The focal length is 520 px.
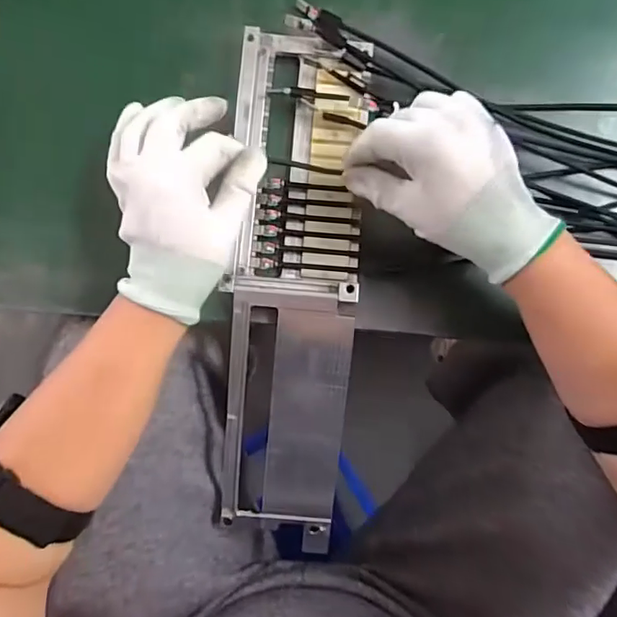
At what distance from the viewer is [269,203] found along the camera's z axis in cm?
37.1

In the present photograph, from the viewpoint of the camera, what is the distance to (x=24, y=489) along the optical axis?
310mm

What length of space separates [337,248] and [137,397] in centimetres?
17.3

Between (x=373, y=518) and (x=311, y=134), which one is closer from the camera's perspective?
(x=311, y=134)

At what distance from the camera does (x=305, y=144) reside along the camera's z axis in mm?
382

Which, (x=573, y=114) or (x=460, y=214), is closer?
(x=460, y=214)

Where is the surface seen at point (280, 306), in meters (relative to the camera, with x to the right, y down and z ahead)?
(-0.020, -0.003, 0.367)

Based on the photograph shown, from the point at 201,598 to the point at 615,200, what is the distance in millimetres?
445

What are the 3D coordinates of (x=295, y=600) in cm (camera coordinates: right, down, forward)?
(-1.1, 23.1, 42.9)

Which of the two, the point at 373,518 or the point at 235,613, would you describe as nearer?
the point at 235,613

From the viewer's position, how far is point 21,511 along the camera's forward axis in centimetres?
30.7

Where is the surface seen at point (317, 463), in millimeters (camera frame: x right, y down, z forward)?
(6, 117, 406)

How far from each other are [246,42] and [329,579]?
0.438 meters

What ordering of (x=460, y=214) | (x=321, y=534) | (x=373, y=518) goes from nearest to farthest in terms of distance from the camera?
1. (x=460, y=214)
2. (x=321, y=534)
3. (x=373, y=518)

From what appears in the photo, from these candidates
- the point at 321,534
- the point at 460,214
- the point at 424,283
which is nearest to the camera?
the point at 460,214

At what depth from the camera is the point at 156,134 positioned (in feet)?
1.086

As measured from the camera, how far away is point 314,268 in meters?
0.375

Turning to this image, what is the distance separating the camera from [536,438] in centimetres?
40.1

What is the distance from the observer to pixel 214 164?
32.0cm

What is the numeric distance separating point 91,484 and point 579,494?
1.111 feet

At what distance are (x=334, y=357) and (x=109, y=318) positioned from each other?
0.157m

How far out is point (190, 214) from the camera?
32.0 cm

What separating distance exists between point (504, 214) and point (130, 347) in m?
0.244
